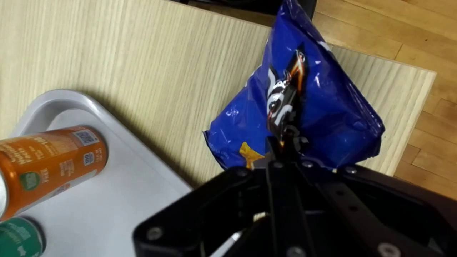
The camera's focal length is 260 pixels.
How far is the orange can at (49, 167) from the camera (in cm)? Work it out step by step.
True size ≈ 5.3 cm
Edge pixels: (43, 132), (55, 195)
Size in the image = √((55 − 43)² + (195 − 132)²) = 64 px
Distance = focal length × true size ÷ size in the image = 260 × 5.3 ÷ 64 = 21.5 cm
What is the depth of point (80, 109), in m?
0.274
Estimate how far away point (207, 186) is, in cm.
11.1
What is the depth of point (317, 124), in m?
0.147
